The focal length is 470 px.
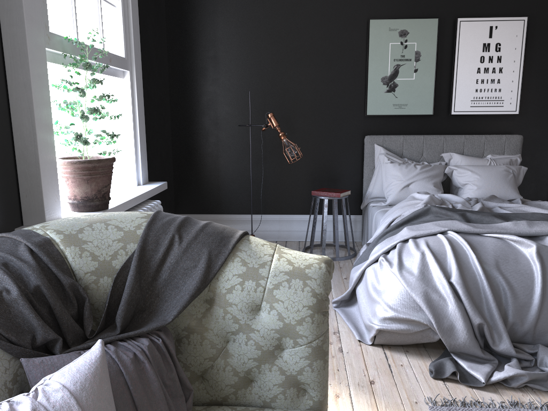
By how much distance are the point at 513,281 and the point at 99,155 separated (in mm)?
2868

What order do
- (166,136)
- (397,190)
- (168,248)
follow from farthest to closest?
(166,136)
(397,190)
(168,248)

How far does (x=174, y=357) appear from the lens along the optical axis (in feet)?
5.39

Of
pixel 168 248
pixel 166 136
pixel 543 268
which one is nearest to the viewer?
pixel 168 248

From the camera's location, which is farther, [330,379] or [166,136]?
[166,136]

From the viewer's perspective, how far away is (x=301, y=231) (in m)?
5.88

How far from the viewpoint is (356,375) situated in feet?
9.24

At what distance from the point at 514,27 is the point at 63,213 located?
5.05m

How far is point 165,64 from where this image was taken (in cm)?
549

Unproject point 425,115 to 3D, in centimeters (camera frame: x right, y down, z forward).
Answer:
(176, -115, 551)

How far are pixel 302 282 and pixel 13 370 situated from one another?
98 cm

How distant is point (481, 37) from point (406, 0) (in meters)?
0.93

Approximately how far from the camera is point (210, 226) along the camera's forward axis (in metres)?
1.92

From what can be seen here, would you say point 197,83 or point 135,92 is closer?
point 135,92

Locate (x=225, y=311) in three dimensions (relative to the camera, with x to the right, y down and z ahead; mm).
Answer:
(-184, 362, 1784)

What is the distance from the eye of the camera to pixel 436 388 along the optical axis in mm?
2677

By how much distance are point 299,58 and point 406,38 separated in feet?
4.01

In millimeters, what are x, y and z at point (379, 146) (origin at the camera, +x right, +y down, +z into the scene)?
(1209, -779, 5430)

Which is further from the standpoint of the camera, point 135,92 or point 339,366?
point 135,92

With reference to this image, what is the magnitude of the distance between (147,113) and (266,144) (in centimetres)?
148

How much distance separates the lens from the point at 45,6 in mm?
2707

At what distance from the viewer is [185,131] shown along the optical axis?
575cm

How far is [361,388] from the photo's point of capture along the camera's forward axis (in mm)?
2682
